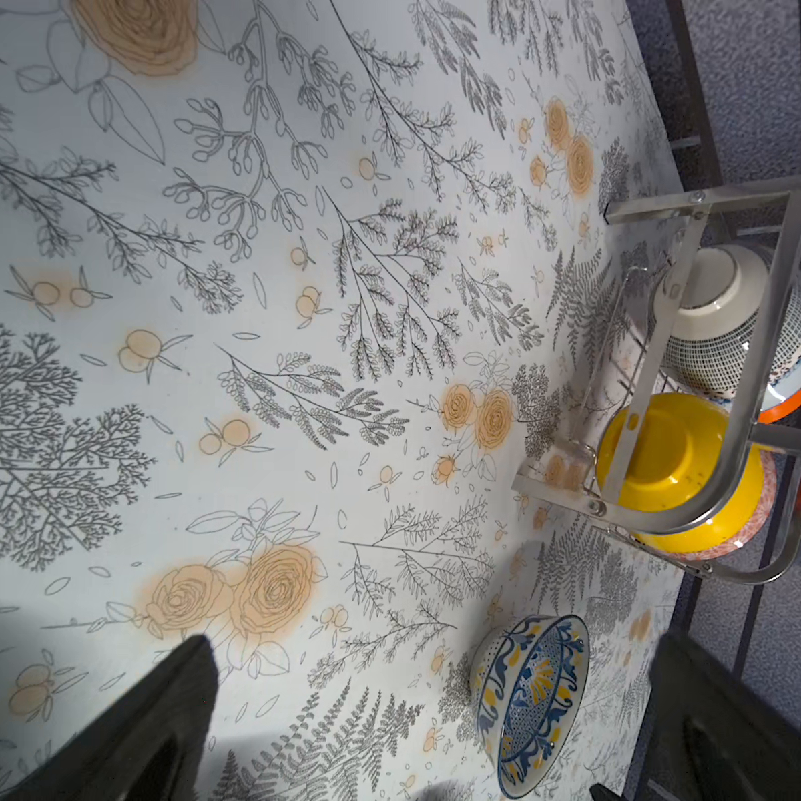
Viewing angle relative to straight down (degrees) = 42
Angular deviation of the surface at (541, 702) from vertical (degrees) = 37
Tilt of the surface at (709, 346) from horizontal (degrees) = 81
